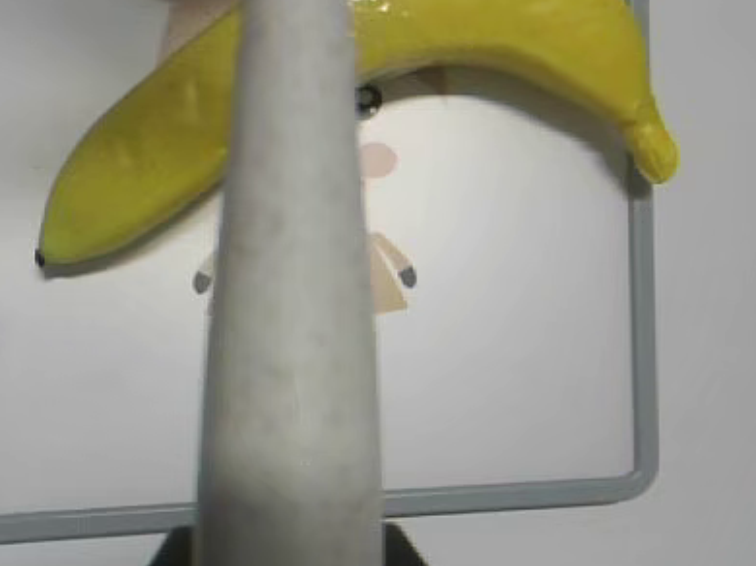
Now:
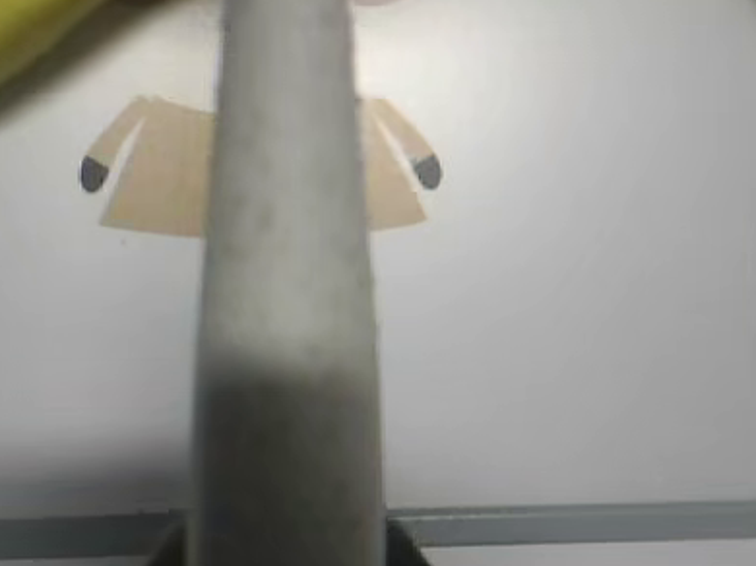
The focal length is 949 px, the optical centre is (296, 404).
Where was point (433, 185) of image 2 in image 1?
[411, 285]
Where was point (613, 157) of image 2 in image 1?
[521, 268]
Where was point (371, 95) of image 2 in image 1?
[373, 232]
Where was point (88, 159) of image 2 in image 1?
[199, 273]
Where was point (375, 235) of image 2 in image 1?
[378, 318]
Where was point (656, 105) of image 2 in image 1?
[545, 237]
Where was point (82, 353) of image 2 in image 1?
[193, 395]
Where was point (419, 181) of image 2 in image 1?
[403, 283]
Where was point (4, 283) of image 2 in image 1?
[145, 351]
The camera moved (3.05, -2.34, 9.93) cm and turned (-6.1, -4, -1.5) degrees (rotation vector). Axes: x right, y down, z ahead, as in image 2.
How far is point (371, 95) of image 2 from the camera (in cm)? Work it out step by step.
Same point in image 1: (373, 232)
Lens distortion: small
With the camera's turn undone = (373, 232) rotated by (6.1, 4, 1.5) degrees = (449, 126)
Shift in x = 449 - 371 = 78 px
Pixels from centre = 449 - 296 = 153 px
Depth = (focal length × move right - pixels from centre × move ahead) / shift = (949 × 3.05 - 153 × 9.93) / 78 = (2894.45 - 1519.29) / 78 = 1375.16 / 78 = 17.6 cm
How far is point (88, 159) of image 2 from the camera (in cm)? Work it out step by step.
Same point in image 1: (199, 273)
Lens distortion: small
With the camera's turn undone = (199, 273) rotated by (6.1, 4, 1.5) degrees = (269, 167)
Shift in x = 269 - 88 = 181 px
Pixels from centre = 269 - 296 = -27 px
Depth = (focal length × move right - pixels from centre × move ahead) / shift = (949 × 3.05 - (-27) × 9.93) / 181 = (2894.45 - (-268.11)) / 181 = 3162.56 / 181 = 17.5 cm
